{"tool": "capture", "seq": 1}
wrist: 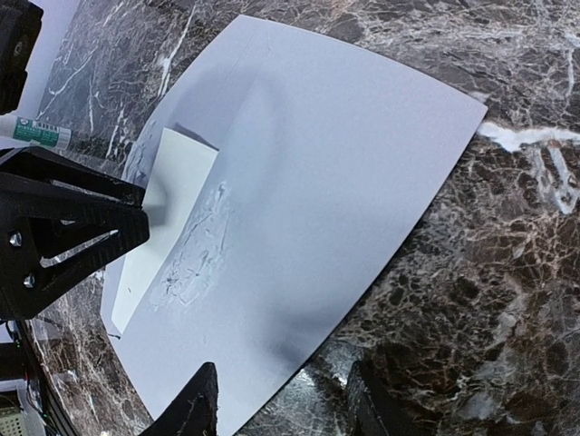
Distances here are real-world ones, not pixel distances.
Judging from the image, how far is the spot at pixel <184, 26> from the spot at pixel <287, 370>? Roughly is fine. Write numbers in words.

twenty-one centimetres

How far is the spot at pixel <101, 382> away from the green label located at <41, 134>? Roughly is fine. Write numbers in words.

twenty-four centimetres

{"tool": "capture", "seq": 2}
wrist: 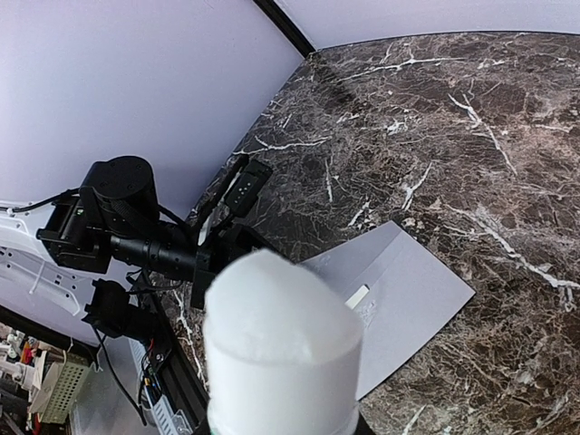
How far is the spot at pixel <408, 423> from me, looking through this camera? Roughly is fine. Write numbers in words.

twenty-one centimetres

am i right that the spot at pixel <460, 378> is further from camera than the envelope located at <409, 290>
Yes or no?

no

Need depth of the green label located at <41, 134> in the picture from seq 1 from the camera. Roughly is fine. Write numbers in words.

twenty-four centimetres

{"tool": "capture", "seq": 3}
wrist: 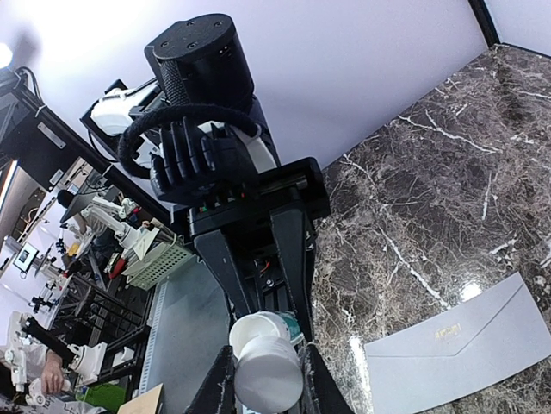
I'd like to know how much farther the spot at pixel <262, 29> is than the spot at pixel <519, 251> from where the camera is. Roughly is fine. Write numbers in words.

twenty-eight centimetres

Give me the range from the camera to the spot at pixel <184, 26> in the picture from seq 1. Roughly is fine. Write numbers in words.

seventeen centimetres

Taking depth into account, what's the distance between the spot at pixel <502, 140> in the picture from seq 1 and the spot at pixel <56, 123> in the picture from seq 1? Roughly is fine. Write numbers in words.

forty-five centimetres

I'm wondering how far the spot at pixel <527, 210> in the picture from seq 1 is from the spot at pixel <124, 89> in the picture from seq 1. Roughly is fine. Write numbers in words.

twenty-six centimetres

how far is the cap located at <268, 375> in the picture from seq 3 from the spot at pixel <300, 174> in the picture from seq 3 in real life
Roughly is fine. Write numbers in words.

twelve centimetres

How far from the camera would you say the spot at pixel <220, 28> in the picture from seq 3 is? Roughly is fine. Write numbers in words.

sixteen centimetres

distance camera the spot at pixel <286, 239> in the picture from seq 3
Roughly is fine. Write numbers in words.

sixteen centimetres

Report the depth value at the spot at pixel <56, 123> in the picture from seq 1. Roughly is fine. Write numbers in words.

thirty-two centimetres

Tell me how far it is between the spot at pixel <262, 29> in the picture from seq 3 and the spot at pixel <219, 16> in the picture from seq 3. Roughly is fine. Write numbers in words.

forty-four centimetres

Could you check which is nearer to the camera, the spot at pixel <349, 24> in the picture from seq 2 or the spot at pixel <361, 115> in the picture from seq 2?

the spot at pixel <361, 115> in the picture from seq 2

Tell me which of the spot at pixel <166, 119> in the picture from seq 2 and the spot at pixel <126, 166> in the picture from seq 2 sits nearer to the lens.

the spot at pixel <126, 166> in the picture from seq 2

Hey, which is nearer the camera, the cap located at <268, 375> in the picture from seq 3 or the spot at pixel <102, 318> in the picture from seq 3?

the cap located at <268, 375> in the picture from seq 3

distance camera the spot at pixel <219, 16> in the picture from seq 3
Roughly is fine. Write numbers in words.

eighteen centimetres

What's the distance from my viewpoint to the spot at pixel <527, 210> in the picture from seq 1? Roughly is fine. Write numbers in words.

seven centimetres

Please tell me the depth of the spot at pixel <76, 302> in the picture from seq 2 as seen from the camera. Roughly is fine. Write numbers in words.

forty-one centimetres

